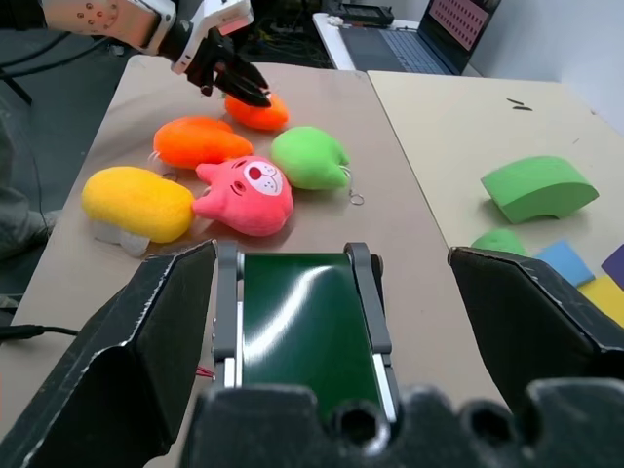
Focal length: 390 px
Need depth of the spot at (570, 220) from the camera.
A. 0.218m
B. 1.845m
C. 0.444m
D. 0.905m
C
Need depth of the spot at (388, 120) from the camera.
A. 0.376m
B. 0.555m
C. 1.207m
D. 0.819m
B
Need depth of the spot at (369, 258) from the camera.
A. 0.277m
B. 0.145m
A
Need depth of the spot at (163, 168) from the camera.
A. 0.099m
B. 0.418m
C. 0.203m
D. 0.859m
B
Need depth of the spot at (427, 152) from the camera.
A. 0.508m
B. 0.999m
A
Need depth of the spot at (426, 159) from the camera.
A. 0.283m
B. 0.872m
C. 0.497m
C
